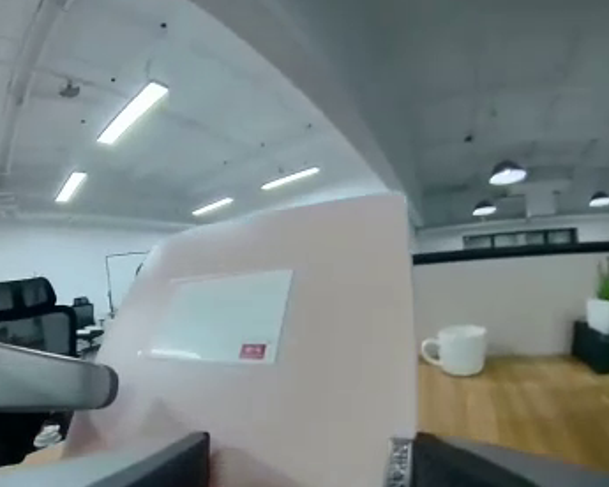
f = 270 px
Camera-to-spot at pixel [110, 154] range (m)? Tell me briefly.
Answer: Estimated at 3.698 meters.
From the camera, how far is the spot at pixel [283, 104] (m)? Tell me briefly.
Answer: Around 3.509 meters.
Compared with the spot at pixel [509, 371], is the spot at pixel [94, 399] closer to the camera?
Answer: Yep.
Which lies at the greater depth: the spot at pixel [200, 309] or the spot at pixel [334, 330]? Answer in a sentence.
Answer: That would be the spot at pixel [200, 309].
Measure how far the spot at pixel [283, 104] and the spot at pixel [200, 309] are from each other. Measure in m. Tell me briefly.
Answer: About 3.890 meters apart.
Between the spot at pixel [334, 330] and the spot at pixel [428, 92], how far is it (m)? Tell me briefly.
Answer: Around 3.970 meters, point to point.
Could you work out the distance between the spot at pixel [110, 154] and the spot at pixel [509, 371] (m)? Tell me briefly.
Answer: Estimated: 5.069 meters.
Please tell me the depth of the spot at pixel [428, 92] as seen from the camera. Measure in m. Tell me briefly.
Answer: 3.149 meters or so.
